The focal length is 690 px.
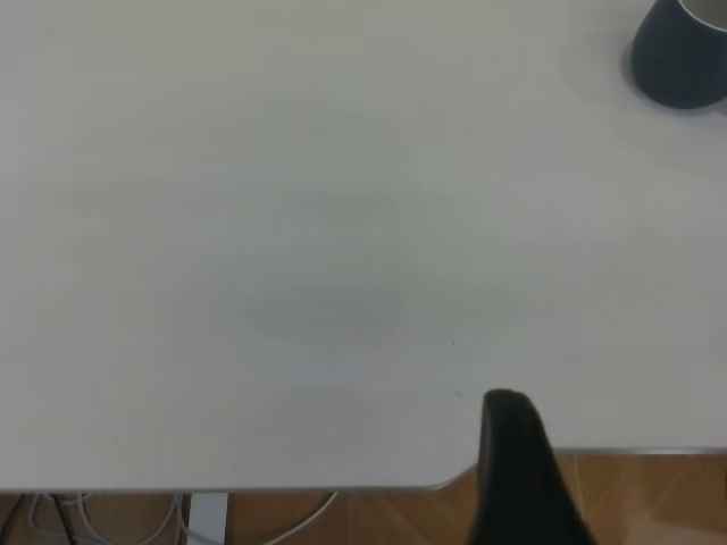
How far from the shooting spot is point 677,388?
481mm

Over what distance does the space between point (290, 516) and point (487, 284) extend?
3.234ft

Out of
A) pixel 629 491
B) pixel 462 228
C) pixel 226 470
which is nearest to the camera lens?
pixel 226 470

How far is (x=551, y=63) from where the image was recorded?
60.1 cm

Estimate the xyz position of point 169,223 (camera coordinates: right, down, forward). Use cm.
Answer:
(-15.1, -4.3, 52.2)

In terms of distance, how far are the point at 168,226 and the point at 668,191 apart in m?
0.386

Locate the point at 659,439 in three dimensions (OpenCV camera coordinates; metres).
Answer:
(0.190, 0.105, 0.464)

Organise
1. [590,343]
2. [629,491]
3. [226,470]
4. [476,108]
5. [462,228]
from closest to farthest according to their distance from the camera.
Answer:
[226,470] < [590,343] < [462,228] < [476,108] < [629,491]

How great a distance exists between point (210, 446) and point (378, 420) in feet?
0.363

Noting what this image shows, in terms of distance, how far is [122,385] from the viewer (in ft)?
1.538

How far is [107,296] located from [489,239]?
281 millimetres

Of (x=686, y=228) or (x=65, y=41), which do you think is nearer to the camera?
(x=686, y=228)

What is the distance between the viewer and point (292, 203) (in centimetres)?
53.3

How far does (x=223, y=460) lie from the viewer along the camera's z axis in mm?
451

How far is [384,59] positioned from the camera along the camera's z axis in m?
0.596

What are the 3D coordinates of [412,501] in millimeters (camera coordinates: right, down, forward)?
(82, 437, 1381)

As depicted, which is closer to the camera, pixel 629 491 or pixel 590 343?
pixel 590 343

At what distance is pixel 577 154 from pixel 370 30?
0.209m

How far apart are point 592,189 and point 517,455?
1.588ft

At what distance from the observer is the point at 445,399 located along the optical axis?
0.472m

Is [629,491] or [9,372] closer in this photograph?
[9,372]

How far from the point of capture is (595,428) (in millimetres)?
467

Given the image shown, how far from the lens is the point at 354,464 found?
1.484ft
